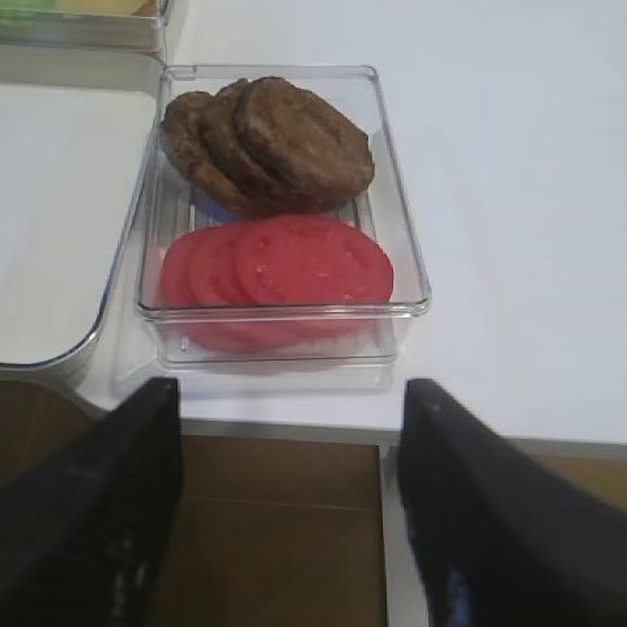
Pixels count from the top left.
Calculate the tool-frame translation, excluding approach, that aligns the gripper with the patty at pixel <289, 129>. 0.1 cm to the left, 2.2 cm up.
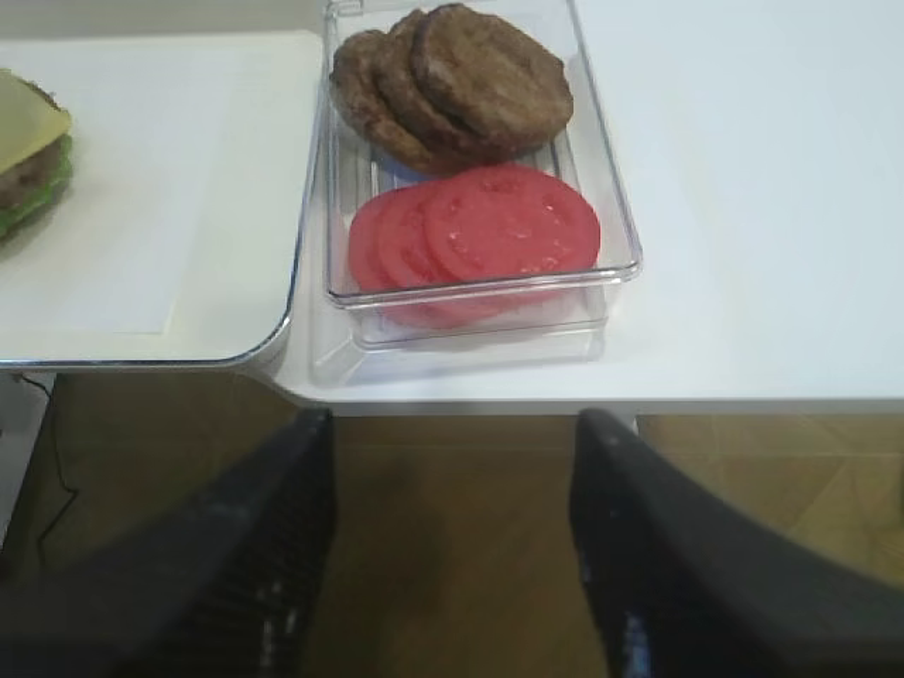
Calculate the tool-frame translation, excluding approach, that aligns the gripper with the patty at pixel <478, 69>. 1.3 cm to the right, 5.6 cm up.
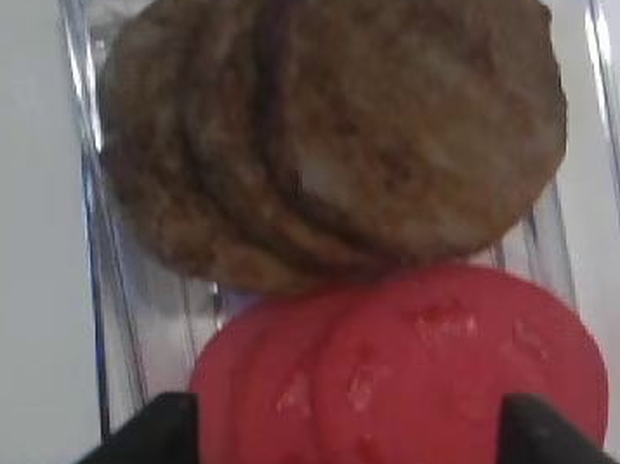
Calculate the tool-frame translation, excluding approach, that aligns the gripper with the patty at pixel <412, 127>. 1.7 cm to the right, 2.6 cm up.
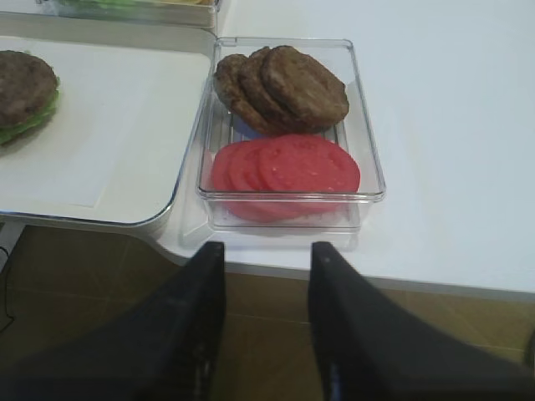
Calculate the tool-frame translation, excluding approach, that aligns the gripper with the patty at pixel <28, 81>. 20.6 cm to the left, 2.3 cm up.
